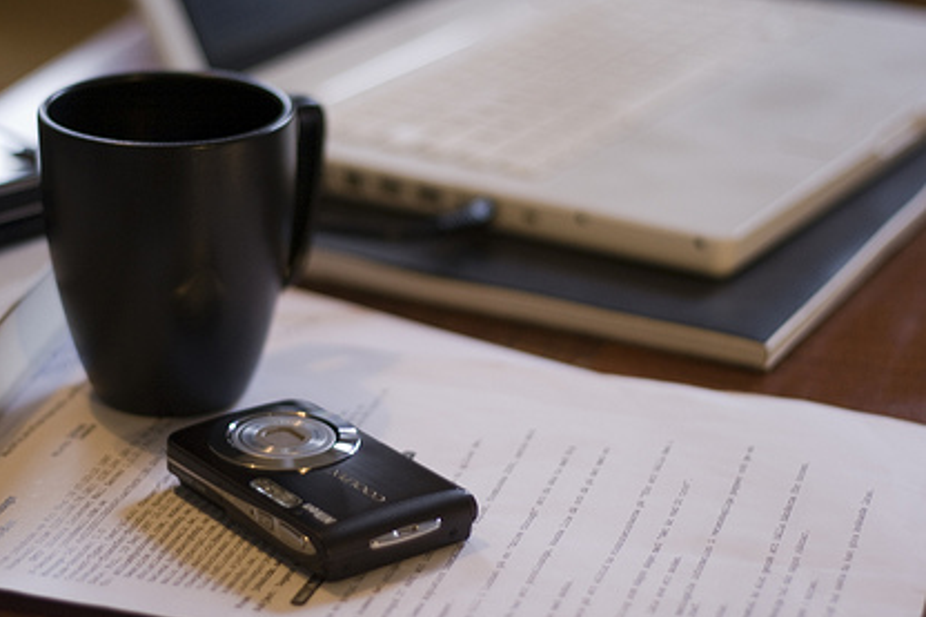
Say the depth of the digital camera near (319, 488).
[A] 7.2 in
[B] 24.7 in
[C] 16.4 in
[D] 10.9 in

[B]

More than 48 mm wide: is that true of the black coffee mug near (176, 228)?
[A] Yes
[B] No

[A]

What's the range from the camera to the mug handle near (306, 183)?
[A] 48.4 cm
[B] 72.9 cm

[B]

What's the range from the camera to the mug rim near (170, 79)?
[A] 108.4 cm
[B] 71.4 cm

[B]

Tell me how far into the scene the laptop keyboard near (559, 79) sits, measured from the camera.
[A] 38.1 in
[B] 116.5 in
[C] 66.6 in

[A]

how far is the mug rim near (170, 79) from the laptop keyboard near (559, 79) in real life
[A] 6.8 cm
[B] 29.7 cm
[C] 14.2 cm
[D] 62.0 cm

[B]

